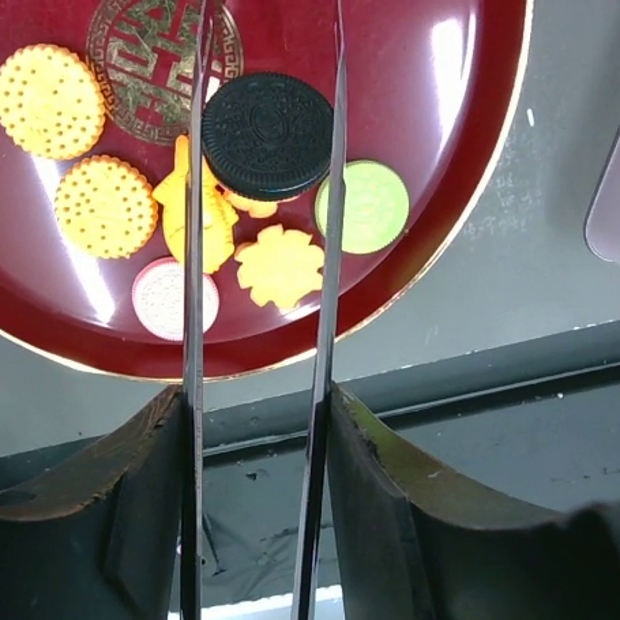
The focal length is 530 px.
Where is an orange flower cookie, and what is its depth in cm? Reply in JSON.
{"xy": [280, 266], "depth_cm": 26.0}
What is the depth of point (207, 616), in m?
0.376
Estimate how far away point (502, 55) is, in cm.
22.1
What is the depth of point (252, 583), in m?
0.359
